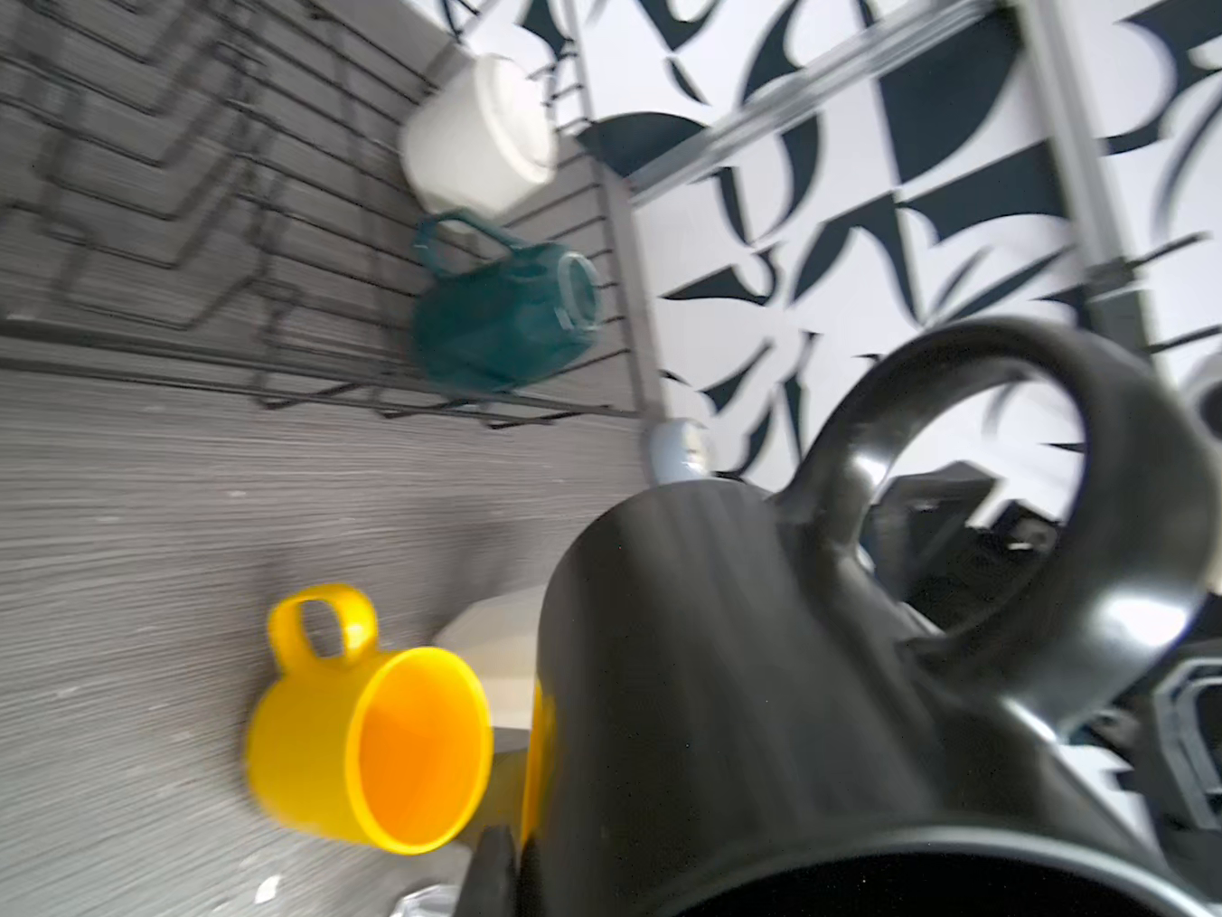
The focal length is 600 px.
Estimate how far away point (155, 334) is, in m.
0.303
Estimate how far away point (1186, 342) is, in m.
0.557
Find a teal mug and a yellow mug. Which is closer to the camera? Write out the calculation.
Teal mug: pixel (509, 318), depth ≈ 36.7 cm
Yellow mug: pixel (352, 785), depth ≈ 24.1 cm
Comparison: 24.1 < 36.7
Closer: yellow mug
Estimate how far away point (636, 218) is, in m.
0.894
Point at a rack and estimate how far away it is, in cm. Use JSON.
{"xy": [106, 190], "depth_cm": 29.5}
